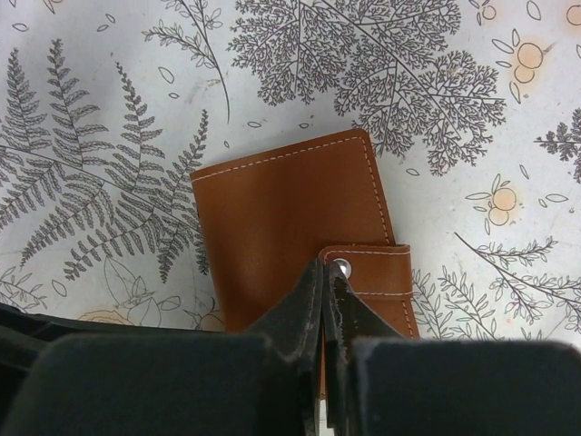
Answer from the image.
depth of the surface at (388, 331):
80 mm
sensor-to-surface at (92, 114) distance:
181 mm
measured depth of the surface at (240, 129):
172 mm
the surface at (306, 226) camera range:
159 mm
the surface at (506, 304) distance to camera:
163 mm
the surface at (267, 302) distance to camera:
164 mm
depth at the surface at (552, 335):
162 mm
